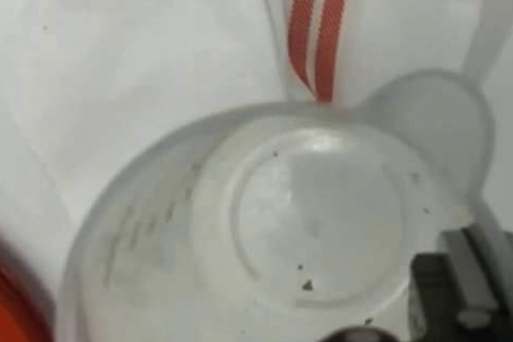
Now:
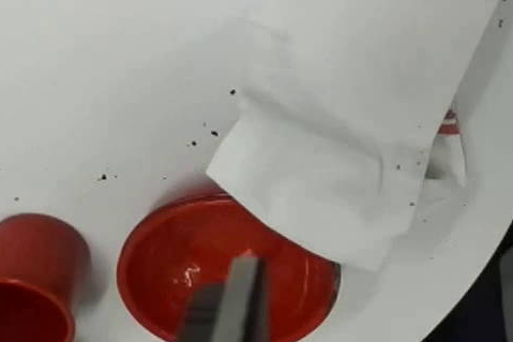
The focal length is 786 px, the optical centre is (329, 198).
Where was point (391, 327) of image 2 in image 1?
out of view
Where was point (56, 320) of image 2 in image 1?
out of view
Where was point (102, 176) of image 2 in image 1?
out of view
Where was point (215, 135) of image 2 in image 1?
out of view
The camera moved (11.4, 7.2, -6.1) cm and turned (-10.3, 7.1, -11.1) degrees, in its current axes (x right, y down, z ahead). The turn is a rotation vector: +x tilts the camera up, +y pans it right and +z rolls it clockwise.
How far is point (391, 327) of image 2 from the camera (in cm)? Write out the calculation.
Match in image 1: out of view, so can't triangulate
Estimated depth ≈ 68.1 cm
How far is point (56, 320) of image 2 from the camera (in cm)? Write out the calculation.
Match in image 1: out of view, so can't triangulate
Estimated depth ≈ 59.9 cm
